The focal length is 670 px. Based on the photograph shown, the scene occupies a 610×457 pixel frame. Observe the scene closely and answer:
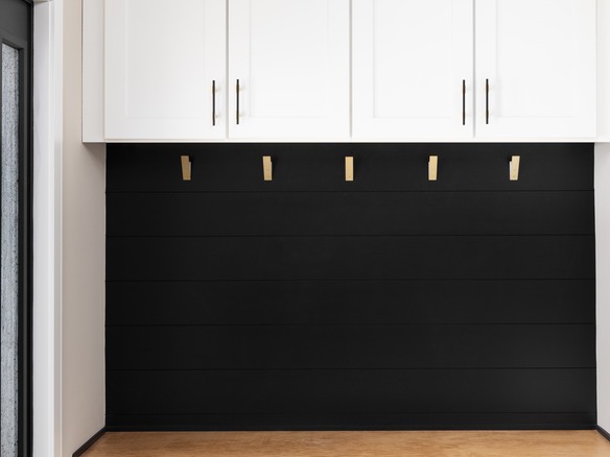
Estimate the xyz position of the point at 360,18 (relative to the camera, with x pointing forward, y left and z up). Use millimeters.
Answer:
(2726, -229, 859)

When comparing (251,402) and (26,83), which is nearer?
(26,83)

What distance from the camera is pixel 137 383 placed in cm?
308

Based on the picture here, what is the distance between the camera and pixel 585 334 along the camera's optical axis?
118 inches

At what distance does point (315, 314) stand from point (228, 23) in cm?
132

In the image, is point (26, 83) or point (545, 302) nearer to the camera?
point (26, 83)

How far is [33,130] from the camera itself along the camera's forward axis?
2465 millimetres

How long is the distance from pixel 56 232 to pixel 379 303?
1.40 metres

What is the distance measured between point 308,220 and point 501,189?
895 mm

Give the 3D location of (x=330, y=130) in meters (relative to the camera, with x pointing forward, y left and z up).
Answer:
(2.74, -0.11, 0.40)

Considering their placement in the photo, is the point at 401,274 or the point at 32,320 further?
the point at 401,274

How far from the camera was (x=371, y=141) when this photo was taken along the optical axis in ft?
9.00

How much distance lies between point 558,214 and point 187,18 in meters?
1.84

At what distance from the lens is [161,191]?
310 centimetres

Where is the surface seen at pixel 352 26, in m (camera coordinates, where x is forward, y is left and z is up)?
(2.73, -0.19, 0.83)

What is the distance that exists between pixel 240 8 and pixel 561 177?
5.26 feet

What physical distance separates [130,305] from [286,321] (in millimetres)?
716

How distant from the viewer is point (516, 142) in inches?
112

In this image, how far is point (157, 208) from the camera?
3096 millimetres

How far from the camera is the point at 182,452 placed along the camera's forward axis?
280 cm

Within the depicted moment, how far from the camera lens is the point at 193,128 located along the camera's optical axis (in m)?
2.77
